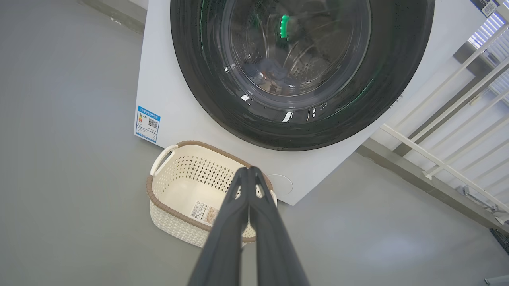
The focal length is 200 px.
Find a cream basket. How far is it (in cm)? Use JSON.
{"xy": [175, 198], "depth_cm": 51.6}
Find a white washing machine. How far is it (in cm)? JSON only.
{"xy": [166, 80], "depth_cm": 46.2}
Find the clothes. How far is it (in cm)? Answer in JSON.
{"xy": [274, 77], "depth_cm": 45.8}
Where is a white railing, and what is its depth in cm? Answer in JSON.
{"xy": [463, 101], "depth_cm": 118.6}
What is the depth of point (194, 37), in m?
0.38
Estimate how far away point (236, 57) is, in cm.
43.6
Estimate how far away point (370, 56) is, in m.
0.35
